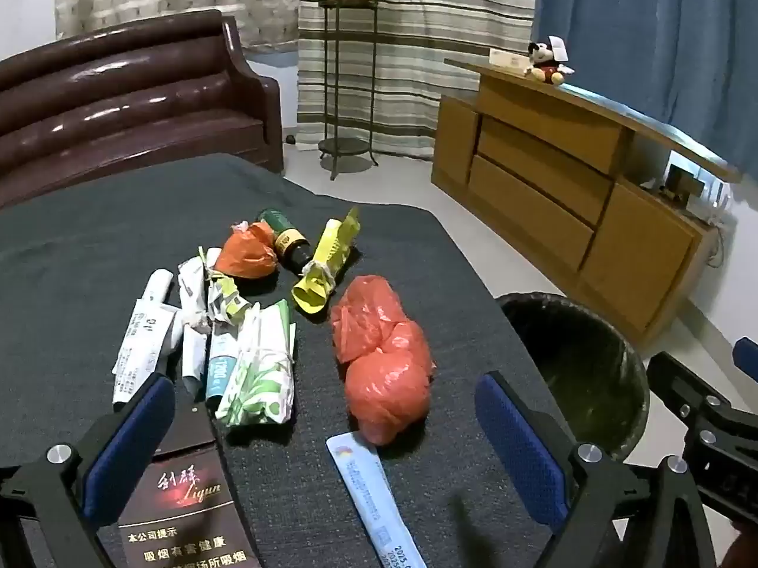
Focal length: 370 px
Query: Is the red plastic bag located at (385,385)'s width bigger than 20 millimetres?
Result: Yes
Query: Work out how far the dark bottle is from the camera's viewpoint.
Result: 276 millimetres
Query: Give the depth of the pale blue packet located at (355,457) relative to the camera.
Result: 160 millimetres
